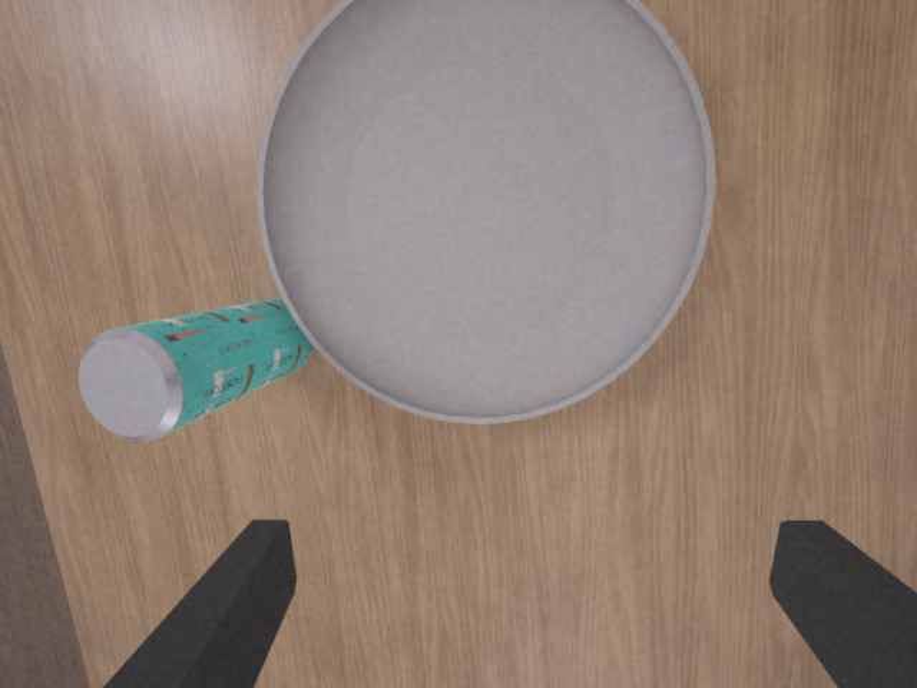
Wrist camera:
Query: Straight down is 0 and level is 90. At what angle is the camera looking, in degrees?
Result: 15
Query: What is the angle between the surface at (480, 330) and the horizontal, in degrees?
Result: 0
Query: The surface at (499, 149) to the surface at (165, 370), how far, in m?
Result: 0.214
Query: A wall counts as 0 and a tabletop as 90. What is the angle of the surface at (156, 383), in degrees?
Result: 89
